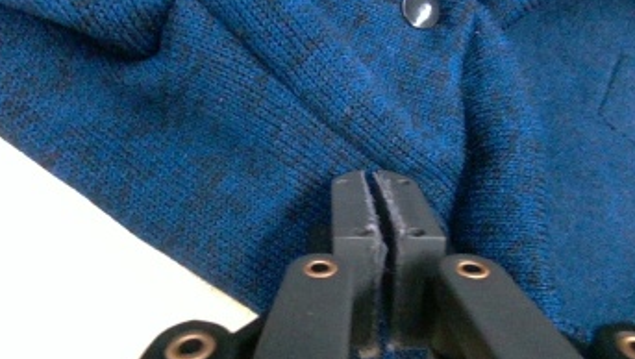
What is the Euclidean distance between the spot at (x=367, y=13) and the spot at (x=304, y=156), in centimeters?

4.5 cm

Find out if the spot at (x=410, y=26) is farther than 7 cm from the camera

Yes

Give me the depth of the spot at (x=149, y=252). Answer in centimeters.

11.4 cm

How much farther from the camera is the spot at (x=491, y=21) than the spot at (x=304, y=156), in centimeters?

2.5 cm

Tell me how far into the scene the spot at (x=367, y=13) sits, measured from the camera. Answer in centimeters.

10.9 cm

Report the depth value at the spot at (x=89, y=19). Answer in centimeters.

9.5 cm

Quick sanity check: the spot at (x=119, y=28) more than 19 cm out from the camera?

No

